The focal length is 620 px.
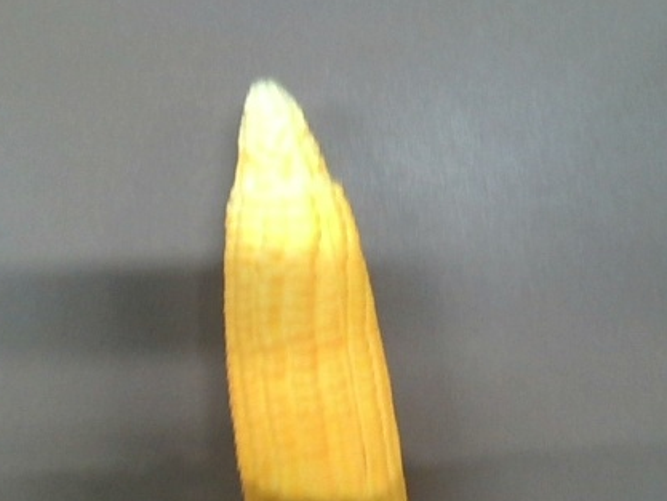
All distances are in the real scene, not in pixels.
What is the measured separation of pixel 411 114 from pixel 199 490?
5.32 inches

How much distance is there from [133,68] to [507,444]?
0.16m

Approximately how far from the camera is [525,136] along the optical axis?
0.19 meters

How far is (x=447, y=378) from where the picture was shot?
19.2 centimetres

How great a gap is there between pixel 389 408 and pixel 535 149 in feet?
0.30

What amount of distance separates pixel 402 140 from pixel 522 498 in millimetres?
120

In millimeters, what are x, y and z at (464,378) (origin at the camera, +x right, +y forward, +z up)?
(41, 192, -40)

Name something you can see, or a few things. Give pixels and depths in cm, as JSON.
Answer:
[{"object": "corn", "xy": [312, 445], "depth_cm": 15.7}]

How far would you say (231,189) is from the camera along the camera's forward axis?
191mm

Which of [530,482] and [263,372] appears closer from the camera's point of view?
[263,372]

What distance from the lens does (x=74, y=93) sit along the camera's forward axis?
0.19 meters

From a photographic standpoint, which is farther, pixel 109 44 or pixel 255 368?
pixel 109 44

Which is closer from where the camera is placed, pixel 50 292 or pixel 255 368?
pixel 255 368

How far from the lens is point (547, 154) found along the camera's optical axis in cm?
19.1

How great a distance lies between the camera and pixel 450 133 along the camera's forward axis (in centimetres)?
19.1

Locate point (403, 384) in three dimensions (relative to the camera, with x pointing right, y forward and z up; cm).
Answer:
(2.2, 19.2, -4.2)

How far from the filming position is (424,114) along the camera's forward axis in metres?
0.19

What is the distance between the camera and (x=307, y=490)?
15.7 centimetres
